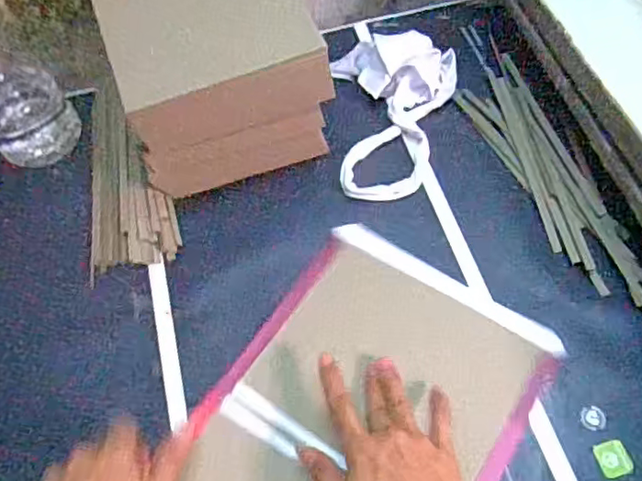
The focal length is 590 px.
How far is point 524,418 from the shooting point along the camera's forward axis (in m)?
0.479

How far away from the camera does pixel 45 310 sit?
1.882 ft

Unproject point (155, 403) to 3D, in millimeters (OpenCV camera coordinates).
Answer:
(-140, 139, 515)

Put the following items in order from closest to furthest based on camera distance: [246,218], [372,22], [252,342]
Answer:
1. [252,342]
2. [246,218]
3. [372,22]

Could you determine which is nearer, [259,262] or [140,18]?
[259,262]

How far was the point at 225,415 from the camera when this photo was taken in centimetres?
49.0

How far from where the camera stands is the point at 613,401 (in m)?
0.476

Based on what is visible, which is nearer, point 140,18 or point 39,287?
point 39,287

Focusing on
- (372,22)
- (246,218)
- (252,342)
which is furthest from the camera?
(372,22)

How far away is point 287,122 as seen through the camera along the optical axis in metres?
0.612

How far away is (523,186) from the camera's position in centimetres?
59.5

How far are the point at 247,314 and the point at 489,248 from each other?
24.3 centimetres

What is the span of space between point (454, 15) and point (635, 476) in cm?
55.5

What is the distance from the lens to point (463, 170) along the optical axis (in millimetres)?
615

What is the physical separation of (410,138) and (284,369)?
282 mm

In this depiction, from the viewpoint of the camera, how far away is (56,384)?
1.758 ft

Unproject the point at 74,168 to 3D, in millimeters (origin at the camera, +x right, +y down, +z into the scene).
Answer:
(-269, -79, 664)

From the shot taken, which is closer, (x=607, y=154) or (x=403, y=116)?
(x=607, y=154)

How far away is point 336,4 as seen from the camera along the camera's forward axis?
0.832 metres

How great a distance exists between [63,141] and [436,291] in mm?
446

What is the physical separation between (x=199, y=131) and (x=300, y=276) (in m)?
0.175

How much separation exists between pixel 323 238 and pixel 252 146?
12.6cm

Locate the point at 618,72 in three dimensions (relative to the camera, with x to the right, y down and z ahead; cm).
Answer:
(33.4, -18.8, 63.1)
